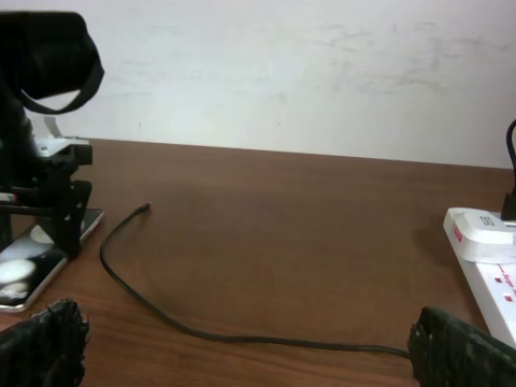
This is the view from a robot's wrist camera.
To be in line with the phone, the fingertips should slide 9 inches to the left.
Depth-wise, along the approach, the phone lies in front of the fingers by 7 inches.
